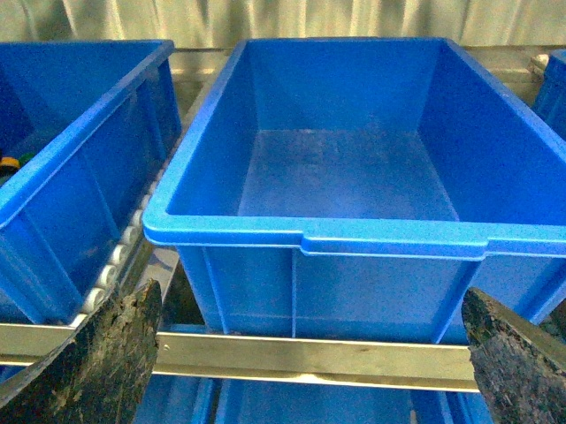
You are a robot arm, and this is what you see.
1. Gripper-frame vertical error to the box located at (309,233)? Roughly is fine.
2 in down
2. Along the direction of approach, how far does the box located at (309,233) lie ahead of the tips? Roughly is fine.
4 in
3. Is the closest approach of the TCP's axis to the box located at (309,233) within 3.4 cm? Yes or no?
no
